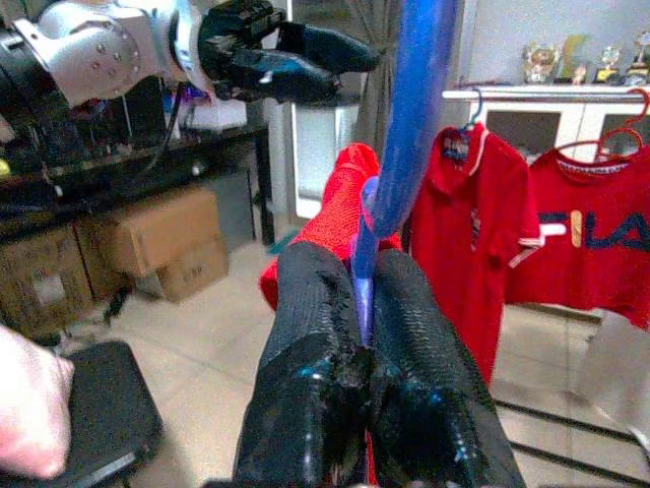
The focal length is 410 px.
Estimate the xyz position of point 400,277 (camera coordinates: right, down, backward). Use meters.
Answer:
(0.015, 0.007, -0.078)

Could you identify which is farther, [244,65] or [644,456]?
[644,456]

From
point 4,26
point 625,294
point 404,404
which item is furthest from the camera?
point 625,294

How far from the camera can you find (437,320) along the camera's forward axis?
0.068 metres

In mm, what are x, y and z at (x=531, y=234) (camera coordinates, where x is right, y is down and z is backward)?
(395, -11, -771)

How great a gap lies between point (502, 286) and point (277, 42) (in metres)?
0.731

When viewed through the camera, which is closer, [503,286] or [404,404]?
[404,404]

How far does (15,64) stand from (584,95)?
92.5 centimetres

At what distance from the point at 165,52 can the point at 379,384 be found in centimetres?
33.4

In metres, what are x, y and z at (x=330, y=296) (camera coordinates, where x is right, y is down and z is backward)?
(0.001, 0.010, -0.071)

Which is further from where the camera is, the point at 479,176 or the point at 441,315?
the point at 479,176

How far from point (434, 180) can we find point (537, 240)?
299 millimetres

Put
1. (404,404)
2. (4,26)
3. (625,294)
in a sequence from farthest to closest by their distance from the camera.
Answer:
1. (625,294)
2. (4,26)
3. (404,404)

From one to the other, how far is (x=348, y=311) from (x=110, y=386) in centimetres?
97.1

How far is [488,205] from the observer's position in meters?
0.858

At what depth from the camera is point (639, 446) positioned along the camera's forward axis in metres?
0.995

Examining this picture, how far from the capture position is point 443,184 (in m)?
0.972

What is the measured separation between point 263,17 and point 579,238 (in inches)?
32.10

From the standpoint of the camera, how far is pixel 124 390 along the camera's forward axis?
33.72 inches

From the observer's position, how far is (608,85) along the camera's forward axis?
1.522 m

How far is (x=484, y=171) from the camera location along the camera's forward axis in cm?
85.3

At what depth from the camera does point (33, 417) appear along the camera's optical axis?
67.7 cm

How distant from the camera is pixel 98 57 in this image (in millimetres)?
299
